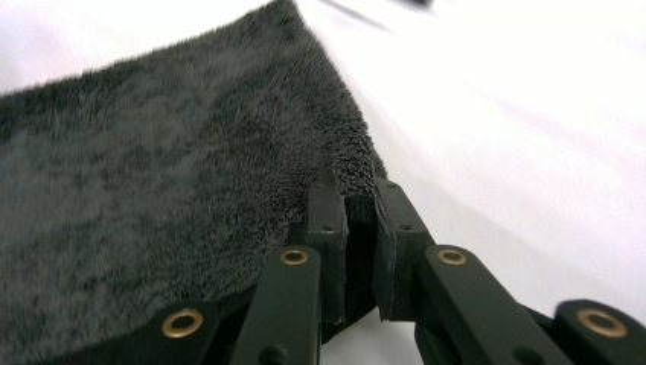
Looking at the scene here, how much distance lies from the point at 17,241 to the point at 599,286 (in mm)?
216

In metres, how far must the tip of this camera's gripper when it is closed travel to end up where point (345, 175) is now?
0.009

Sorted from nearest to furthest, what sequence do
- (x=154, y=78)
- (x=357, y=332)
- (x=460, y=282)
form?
(x=460, y=282) → (x=357, y=332) → (x=154, y=78)

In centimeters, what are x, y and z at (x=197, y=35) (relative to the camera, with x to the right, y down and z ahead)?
(-7.3, -8.6, 19.3)

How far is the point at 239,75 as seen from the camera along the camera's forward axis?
0.571 ft

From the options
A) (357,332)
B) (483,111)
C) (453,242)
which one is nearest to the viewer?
(357,332)

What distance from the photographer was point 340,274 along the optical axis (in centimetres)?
7.7

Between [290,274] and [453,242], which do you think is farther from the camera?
[453,242]

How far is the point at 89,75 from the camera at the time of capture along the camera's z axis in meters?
0.187

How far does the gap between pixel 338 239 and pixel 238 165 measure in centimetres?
8.2

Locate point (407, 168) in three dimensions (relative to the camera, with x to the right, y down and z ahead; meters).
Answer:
(0.036, -0.006, 0.138)

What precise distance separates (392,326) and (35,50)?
25.9 centimetres

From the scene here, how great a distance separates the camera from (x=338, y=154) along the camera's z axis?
123 millimetres

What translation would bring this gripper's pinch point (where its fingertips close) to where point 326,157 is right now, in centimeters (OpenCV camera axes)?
(-0.7, -1.6, 1.4)

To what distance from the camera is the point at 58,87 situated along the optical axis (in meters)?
0.184

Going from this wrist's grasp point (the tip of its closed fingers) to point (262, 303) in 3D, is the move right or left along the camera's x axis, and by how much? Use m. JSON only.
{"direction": "left", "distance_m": 0.019}

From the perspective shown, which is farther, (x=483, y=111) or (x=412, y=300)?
(x=483, y=111)

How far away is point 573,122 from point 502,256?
0.069m

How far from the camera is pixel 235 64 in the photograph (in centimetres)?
17.8

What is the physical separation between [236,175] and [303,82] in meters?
0.058

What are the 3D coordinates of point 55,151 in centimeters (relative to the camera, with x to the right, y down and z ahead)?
(-13.4, -1.6, 16.5)

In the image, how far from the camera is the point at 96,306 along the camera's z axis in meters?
0.102

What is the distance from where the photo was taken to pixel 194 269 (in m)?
0.111

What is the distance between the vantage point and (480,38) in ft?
0.542

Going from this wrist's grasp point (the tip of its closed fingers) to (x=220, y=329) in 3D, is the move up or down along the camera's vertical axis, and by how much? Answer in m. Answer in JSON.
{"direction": "down", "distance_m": 0.018}

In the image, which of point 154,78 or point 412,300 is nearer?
point 412,300
